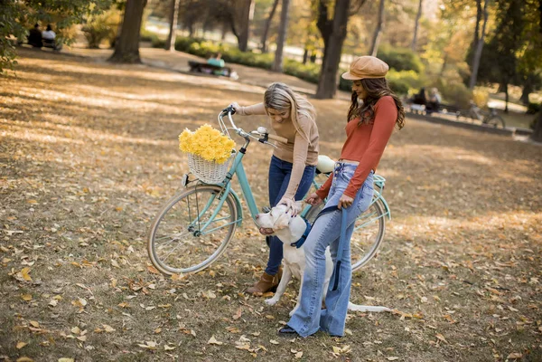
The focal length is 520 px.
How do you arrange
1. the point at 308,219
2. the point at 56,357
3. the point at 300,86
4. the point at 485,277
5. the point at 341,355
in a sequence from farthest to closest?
the point at 300,86 → the point at 485,277 → the point at 308,219 → the point at 341,355 → the point at 56,357

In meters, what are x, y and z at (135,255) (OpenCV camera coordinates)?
(-1.34, 0.74, 5.14)

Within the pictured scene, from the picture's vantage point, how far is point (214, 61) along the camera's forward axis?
78.4ft

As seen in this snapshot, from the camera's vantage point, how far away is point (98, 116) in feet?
37.1

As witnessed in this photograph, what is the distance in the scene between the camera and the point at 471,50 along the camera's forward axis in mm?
36688

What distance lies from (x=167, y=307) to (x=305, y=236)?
4.26 feet

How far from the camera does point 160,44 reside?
3603cm

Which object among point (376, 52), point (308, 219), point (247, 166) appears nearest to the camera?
point (308, 219)

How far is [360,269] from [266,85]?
1929 cm

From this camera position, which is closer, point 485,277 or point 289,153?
point 289,153

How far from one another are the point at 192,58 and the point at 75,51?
7.23 meters

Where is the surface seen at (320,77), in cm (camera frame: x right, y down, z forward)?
(207, -435, 2186)

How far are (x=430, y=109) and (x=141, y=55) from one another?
15.5 metres

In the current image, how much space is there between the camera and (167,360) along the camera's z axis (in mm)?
3615

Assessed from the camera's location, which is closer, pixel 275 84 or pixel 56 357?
pixel 56 357

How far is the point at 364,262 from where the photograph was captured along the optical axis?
557 cm

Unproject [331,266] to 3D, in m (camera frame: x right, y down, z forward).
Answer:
(0.49, 0.70, 4.25)

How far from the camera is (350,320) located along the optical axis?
182 inches

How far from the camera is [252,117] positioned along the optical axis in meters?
14.9

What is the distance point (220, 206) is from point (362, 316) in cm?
163

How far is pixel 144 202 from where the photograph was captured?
6.72 metres

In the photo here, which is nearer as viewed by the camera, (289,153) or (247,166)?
(289,153)

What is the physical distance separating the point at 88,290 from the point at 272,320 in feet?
5.10
